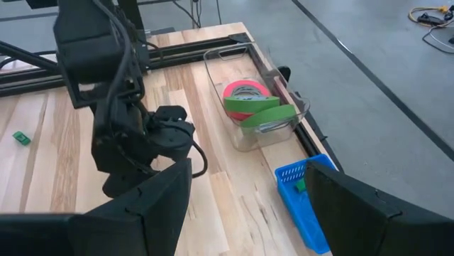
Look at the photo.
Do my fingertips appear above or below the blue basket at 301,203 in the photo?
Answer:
above
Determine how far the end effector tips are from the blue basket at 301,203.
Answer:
38.8 cm
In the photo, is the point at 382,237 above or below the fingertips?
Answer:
below
